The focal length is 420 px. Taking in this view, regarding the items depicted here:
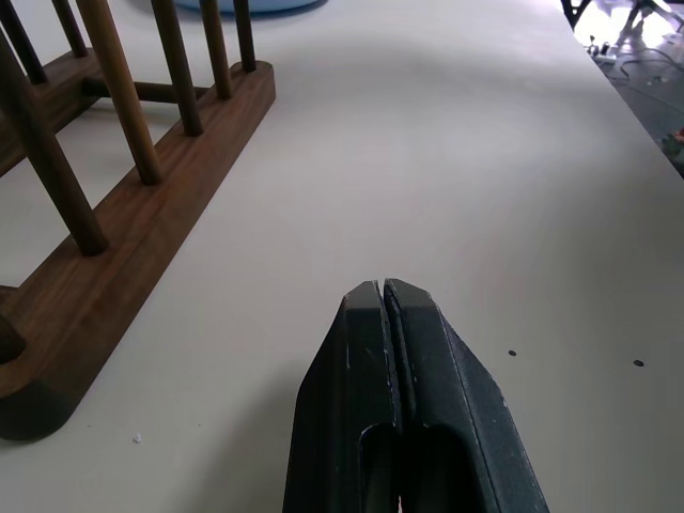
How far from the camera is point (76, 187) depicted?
0.112m

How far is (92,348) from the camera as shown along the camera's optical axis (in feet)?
0.366

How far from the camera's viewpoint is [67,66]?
22.9cm

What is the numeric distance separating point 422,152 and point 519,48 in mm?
190

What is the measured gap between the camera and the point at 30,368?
96mm

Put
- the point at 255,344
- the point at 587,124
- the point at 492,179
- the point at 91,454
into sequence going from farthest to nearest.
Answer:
1. the point at 587,124
2. the point at 492,179
3. the point at 255,344
4. the point at 91,454

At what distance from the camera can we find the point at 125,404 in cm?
11.2

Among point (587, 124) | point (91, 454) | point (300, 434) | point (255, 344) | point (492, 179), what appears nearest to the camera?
point (300, 434)

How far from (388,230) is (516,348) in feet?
0.214

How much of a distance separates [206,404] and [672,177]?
23.4cm

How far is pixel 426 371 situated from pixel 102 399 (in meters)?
0.093

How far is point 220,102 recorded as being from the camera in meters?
0.199

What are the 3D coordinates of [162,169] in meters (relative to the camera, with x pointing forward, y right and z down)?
(0.156, -0.067, -0.034)

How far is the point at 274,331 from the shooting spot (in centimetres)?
13.0

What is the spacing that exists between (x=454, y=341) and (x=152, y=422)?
82 millimetres

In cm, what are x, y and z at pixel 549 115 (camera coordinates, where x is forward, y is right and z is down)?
(24.5, 12.2, -8.4)

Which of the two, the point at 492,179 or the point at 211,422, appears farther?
the point at 492,179

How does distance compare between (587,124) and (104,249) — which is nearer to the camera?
(104,249)

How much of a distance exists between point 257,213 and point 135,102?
6.0 cm

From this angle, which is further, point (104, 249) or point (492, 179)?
point (492, 179)

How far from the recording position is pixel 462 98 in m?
0.254

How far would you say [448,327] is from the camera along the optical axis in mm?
75

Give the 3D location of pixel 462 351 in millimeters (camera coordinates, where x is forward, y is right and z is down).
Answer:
(71, 20, 16)
